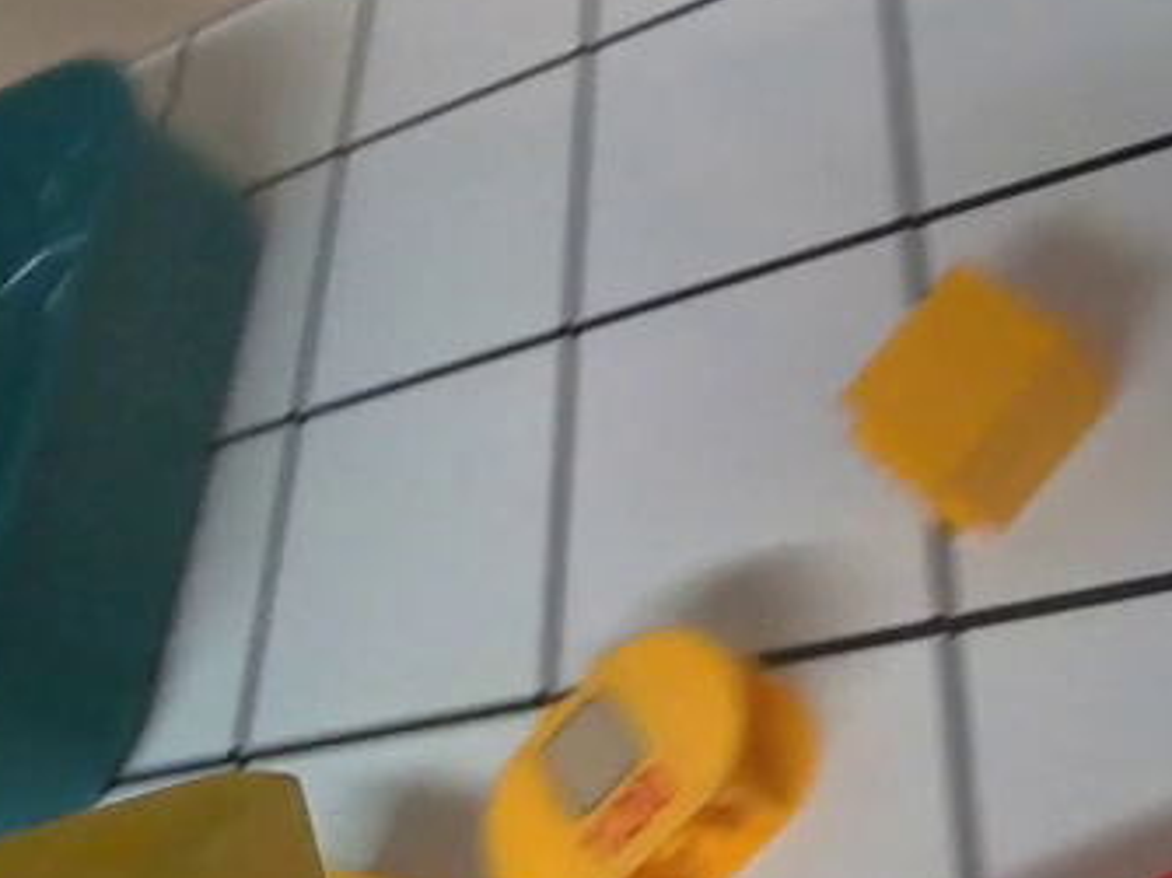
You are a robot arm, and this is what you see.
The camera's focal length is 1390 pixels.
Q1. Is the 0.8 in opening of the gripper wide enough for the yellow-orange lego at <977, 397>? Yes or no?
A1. no

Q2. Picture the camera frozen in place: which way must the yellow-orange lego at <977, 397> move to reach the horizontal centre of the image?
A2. left

